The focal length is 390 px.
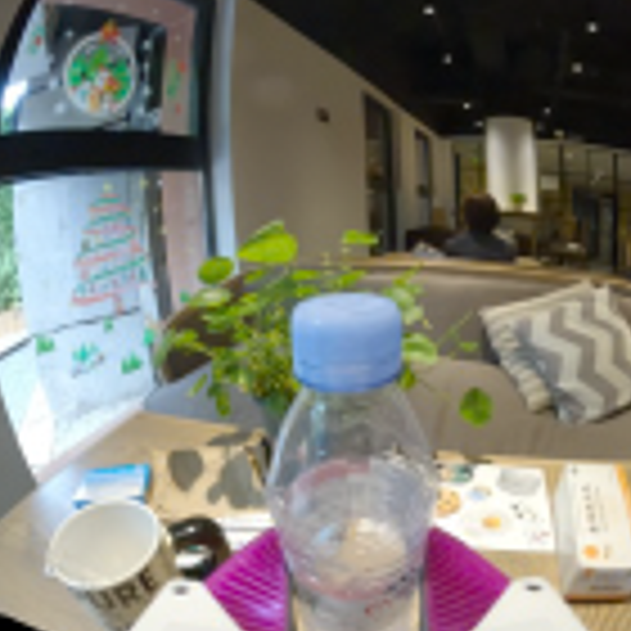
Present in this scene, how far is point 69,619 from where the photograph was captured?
0.227 m

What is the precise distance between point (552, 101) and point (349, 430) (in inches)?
212.52

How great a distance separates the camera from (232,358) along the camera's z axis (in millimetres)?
437

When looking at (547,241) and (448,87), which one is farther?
(547,241)

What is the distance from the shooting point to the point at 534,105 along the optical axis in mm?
3872

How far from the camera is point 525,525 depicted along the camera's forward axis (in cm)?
32.6

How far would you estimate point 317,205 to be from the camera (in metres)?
2.557

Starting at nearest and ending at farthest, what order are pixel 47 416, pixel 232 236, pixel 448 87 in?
pixel 47 416, pixel 232 236, pixel 448 87

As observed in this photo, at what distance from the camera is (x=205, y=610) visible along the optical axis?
77 millimetres

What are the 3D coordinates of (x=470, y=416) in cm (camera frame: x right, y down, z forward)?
(18.0, 11.5, 42.1)

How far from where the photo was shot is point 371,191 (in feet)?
12.487

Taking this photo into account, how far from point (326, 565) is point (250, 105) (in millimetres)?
2071

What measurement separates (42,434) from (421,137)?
552.2cm

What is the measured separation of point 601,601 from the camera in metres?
0.203

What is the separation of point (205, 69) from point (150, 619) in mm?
2021

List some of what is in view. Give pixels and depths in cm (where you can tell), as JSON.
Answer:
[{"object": "green plant", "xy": [268, 308], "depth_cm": 41.2}, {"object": "table", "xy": [56, 502], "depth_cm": 40.6}, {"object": "clear plastic water bottle", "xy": [349, 502]}, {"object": "white cup", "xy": [105, 552], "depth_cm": 22.7}]

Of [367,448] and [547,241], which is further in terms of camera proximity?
[547,241]

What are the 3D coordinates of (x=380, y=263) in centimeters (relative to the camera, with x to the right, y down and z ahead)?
(24.5, -20.2, 148.8)
